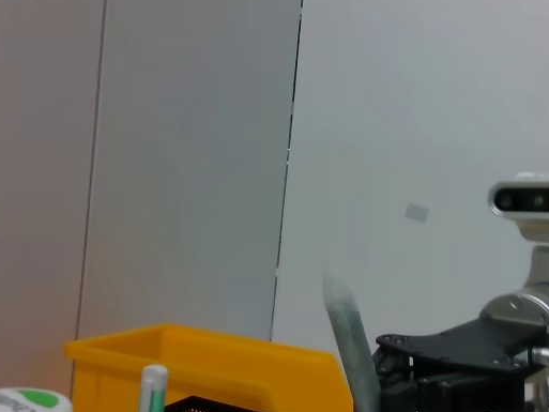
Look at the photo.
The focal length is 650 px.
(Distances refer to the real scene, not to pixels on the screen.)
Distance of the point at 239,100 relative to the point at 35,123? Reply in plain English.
distance from the point at 35,123 to the point at 239,100 is roughly 32.6 centimetres
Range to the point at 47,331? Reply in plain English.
The point at 47,331 has a depth from the camera of 56.5 centimetres.
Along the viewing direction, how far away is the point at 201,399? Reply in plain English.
The point at 201,399 appears at a camera distance of 44.1 centimetres.
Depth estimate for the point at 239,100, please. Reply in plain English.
From the viewpoint of this photo, the point at 239,100 is 82.5 centimetres away.
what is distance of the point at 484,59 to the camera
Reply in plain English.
The distance from the camera to the point at 484,59 is 86.5 centimetres.
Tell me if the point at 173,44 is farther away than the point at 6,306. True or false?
True
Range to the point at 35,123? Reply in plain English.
The z-distance from the camera to the point at 35,123 is 54.3 centimetres.
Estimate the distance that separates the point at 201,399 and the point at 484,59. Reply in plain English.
Measured point to point, the point at 201,399 and the point at 484,59 are 62.6 centimetres apart.
